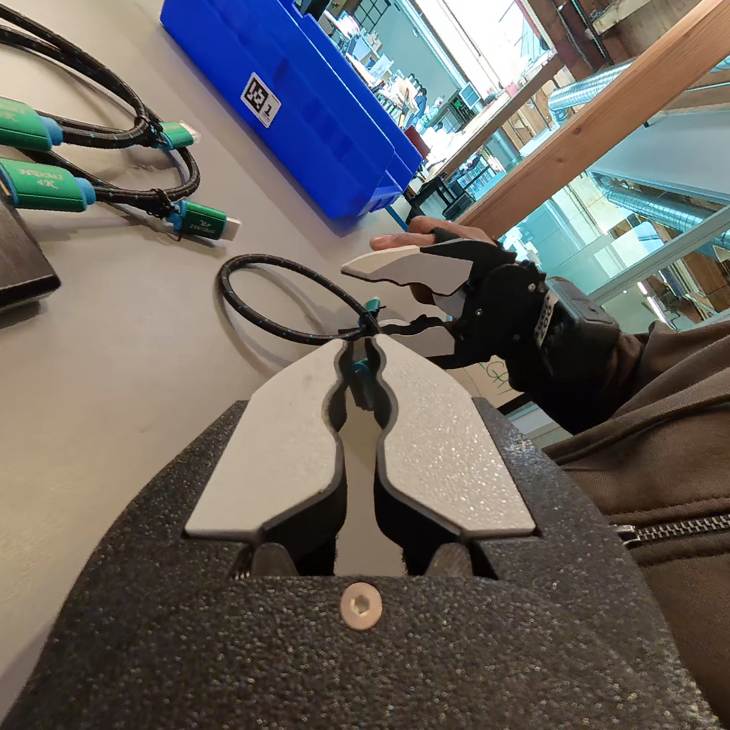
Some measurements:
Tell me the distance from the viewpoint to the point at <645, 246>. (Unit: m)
It's 4.206 meters away.
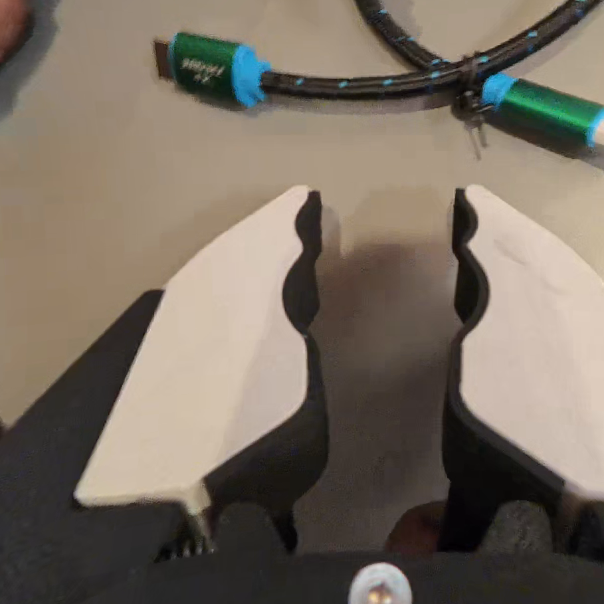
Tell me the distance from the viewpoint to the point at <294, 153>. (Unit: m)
It's 0.174 meters away.
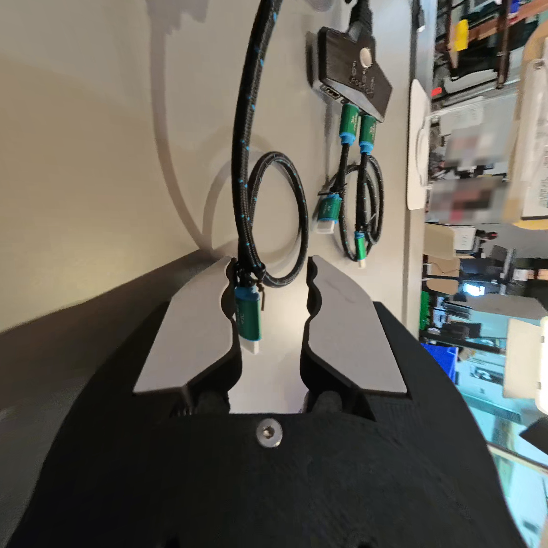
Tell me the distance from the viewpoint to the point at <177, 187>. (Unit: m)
It's 0.123 meters away.
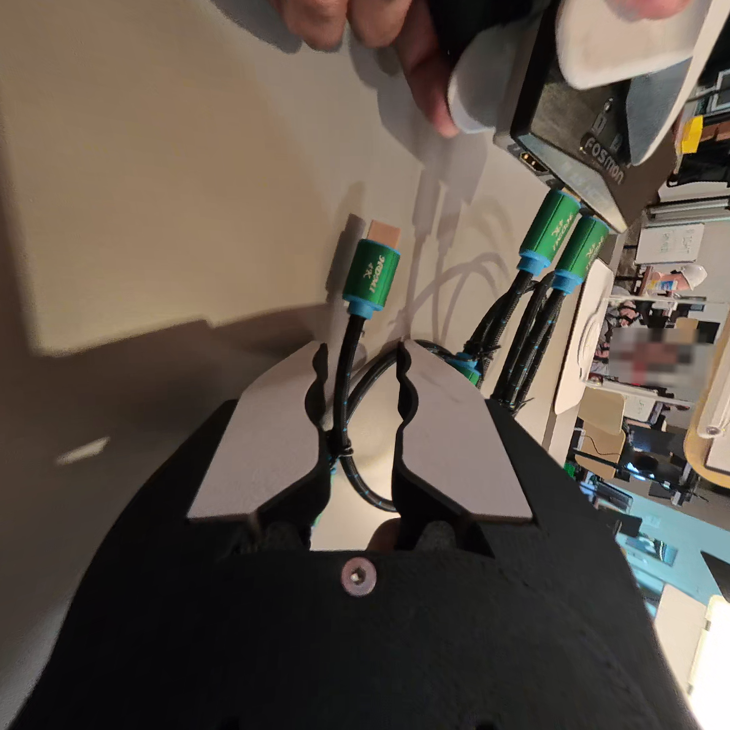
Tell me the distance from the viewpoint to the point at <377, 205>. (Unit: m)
It's 0.152 meters away.
